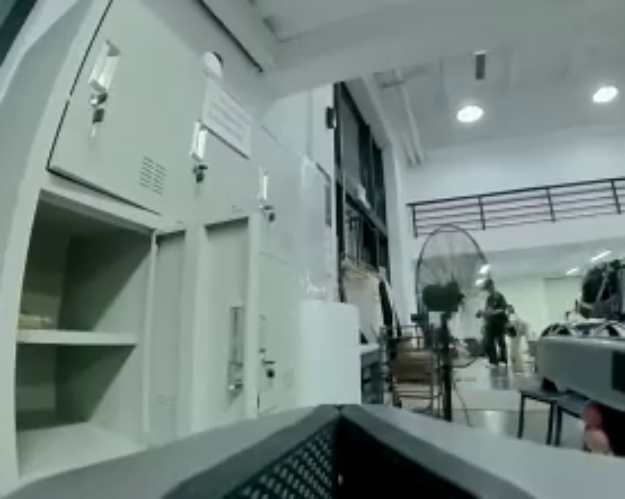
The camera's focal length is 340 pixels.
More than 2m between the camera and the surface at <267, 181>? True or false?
false
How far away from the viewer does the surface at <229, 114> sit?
0.906m
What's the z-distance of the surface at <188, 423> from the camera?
0.520m
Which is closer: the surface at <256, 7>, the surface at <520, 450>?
the surface at <520, 450>
